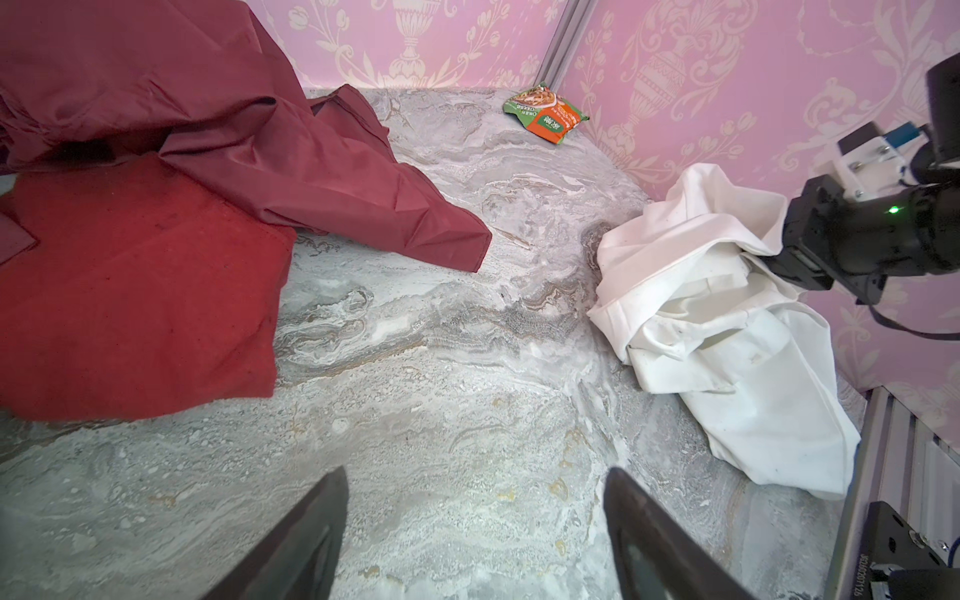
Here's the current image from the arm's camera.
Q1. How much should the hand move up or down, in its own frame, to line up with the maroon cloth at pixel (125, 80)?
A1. up 10.4 cm

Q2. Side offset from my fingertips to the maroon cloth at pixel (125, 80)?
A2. left 19.4 cm

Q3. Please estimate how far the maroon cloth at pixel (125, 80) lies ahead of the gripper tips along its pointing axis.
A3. about 16.0 cm

